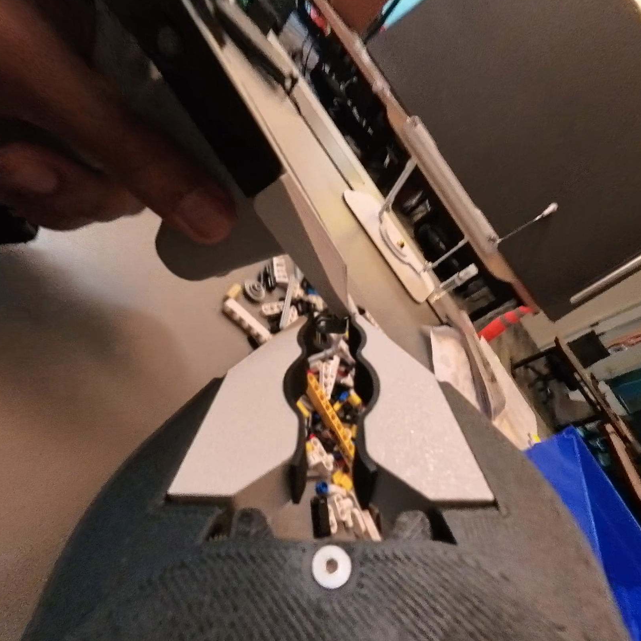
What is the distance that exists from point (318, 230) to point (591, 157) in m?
0.496

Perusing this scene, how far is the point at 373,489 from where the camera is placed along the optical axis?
70mm

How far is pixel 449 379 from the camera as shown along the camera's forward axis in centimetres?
41.5

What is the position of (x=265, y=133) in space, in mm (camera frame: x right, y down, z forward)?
(-15, -52, 97)

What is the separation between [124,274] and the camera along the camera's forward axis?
19.2 cm

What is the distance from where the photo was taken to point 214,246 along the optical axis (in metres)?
0.123

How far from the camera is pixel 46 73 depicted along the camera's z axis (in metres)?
0.090

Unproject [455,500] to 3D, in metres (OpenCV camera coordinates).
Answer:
(0.027, 0.036, 0.060)

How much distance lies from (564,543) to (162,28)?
13.5 centimetres

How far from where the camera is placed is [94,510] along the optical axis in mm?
60

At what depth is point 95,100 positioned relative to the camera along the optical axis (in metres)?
0.095

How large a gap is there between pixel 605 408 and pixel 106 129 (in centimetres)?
459.1

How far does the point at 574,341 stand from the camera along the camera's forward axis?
4075 mm

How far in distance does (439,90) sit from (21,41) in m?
0.501

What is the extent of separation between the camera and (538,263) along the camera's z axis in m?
0.432

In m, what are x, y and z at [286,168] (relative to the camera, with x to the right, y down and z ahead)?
(-0.010, -0.047, 0.106)

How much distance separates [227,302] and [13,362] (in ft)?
0.370

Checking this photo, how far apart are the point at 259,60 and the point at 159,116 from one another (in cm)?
57.1
